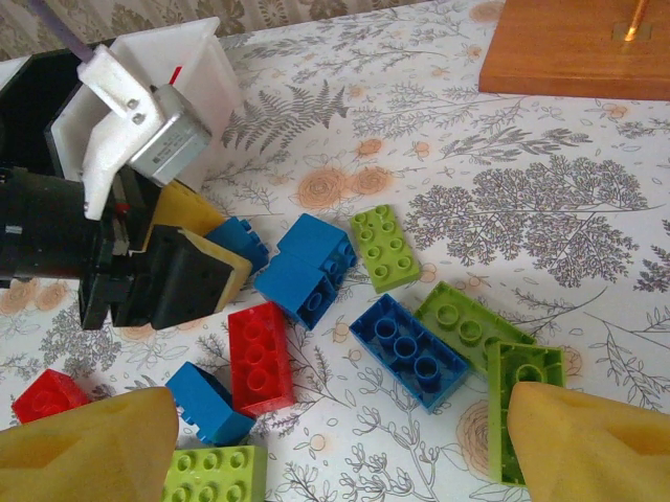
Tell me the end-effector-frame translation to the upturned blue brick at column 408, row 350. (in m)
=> Right 0.04 metres, down 0.08 metres, forward 0.12 metres
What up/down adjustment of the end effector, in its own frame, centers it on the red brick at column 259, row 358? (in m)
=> Down 0.10 metres
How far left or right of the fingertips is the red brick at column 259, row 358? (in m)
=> Left 0.05 metres
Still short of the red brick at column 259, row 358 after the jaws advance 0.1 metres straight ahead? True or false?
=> True
